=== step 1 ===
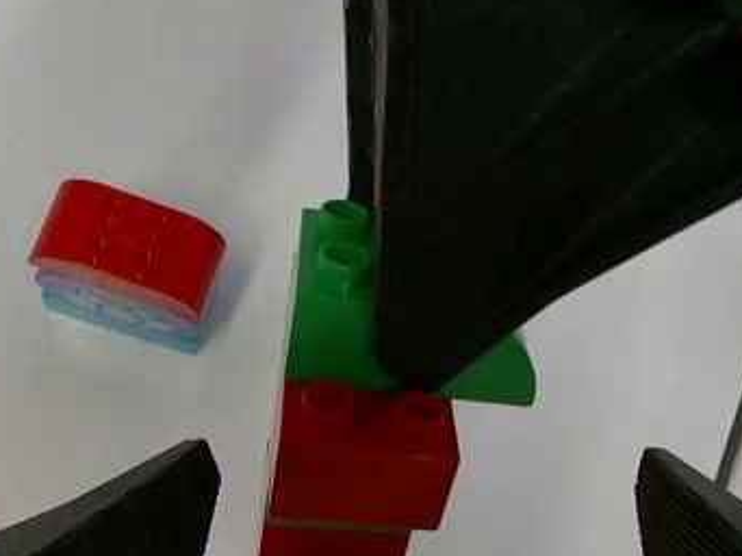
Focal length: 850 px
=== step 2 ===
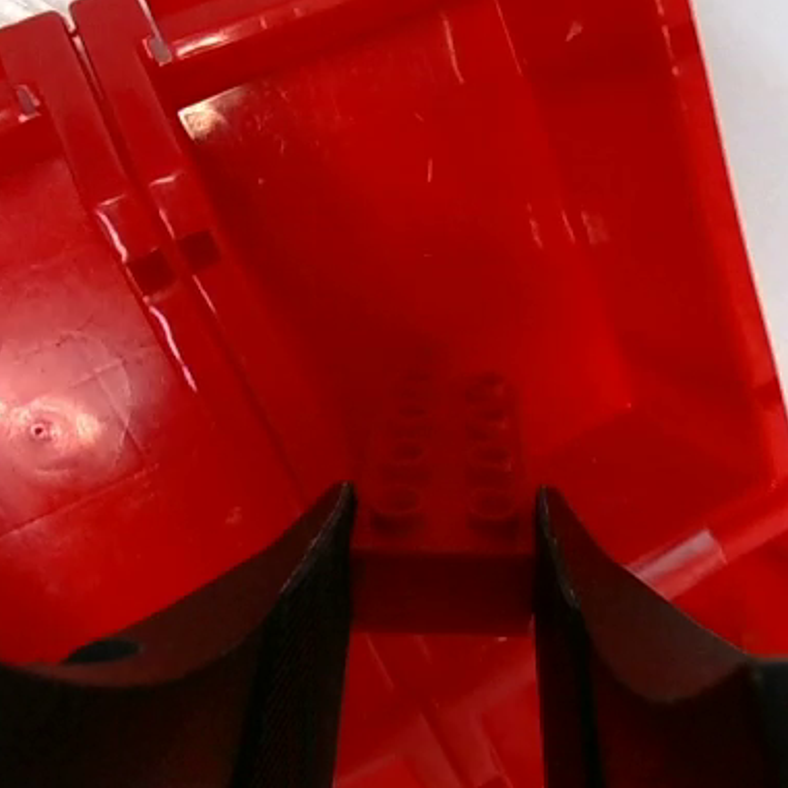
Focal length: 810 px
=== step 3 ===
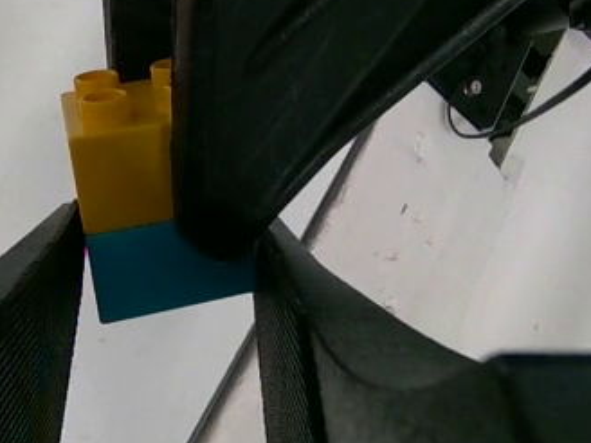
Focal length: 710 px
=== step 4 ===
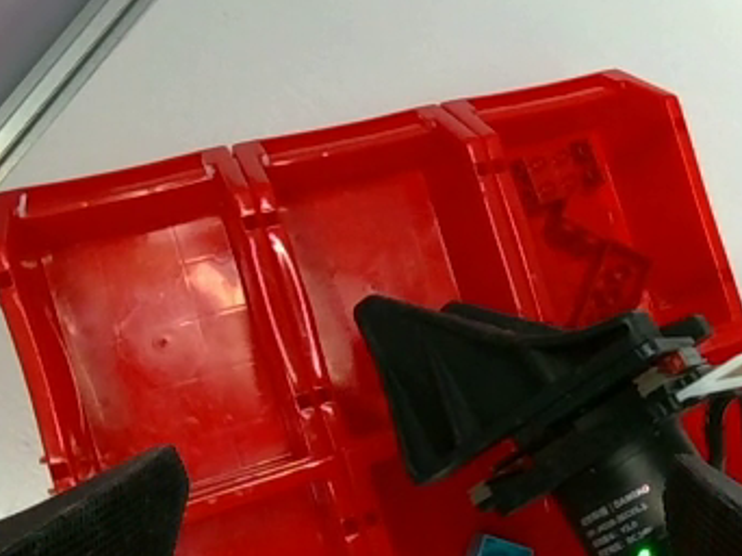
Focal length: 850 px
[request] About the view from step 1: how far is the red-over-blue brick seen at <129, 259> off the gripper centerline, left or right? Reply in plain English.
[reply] Estimate: 10.9 cm left.
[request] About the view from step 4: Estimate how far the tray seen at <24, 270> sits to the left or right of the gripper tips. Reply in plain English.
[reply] Best guess: 20.3 cm left.
